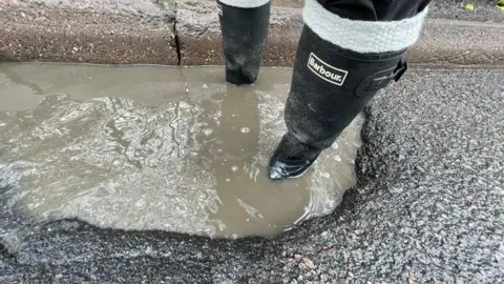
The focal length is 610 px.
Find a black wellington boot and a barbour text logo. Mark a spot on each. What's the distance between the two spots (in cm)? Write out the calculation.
Black wellington boot: pixel (327, 98), depth ≈ 94.4 cm
Barbour text logo: pixel (327, 71), depth ≈ 90.8 cm
Difference in the image plane ≈ 3.8 cm
Depth difference = 94.4 − 90.8 = 3.6 cm
Distance = √(difference in the image plane² + depth difference²) = √(3.8² + 3.6²) = 5.2 cm
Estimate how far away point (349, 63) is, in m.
0.886
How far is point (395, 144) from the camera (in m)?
1.250
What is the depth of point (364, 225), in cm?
106.0
